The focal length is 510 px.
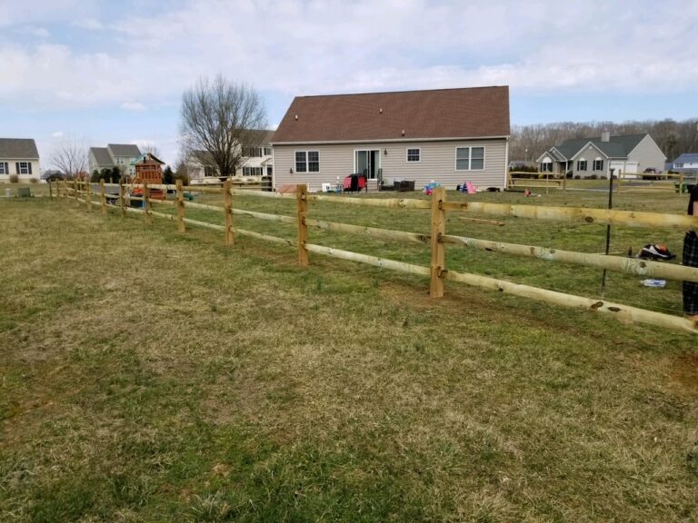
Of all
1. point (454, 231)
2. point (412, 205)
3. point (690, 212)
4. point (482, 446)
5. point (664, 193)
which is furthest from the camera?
point (664, 193)

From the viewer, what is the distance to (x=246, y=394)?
330 cm

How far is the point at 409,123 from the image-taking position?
84.5ft

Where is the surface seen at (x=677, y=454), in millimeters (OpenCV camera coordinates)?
(1649, 969, 2559)

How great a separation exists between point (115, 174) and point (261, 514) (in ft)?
143

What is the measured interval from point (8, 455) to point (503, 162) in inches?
957

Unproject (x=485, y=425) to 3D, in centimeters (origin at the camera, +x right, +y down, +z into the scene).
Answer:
(77, 92, 288)

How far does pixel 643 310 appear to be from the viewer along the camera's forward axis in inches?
142

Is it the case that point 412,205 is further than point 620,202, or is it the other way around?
point 620,202

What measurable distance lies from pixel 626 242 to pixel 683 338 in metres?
5.15

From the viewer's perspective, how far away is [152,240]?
993 cm

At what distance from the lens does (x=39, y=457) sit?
261 cm

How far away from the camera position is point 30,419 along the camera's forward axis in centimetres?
300

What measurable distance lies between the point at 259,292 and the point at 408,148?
20864 mm

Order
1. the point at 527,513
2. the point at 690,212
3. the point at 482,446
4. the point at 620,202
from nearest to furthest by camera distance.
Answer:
the point at 527,513 < the point at 482,446 < the point at 690,212 < the point at 620,202

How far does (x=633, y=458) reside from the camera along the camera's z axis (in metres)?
2.54

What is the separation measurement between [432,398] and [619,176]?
3114 centimetres

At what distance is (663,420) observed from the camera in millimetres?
2889

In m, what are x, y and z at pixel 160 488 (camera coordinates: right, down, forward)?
(-0.88, 1.06, 2.38)

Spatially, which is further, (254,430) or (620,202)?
(620,202)

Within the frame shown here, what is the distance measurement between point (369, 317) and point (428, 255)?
3.20 meters

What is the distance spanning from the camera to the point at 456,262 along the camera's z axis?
7137 millimetres
